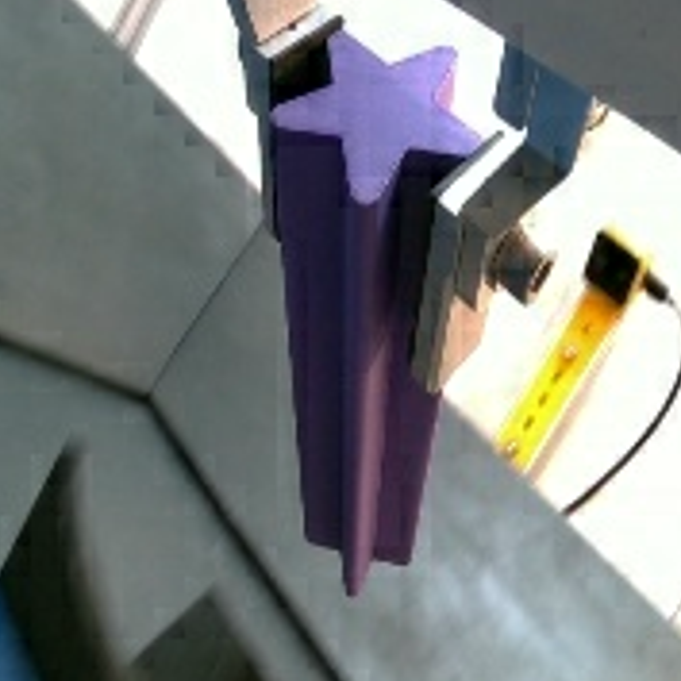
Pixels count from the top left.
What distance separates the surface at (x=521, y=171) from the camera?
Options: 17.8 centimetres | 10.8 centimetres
10.8 centimetres
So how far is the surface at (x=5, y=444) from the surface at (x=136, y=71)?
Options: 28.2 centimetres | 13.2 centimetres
28.2 centimetres
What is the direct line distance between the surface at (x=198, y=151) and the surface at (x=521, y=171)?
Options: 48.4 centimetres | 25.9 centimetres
48.4 centimetres
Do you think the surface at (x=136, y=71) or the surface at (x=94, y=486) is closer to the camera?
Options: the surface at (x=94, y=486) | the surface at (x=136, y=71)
the surface at (x=94, y=486)
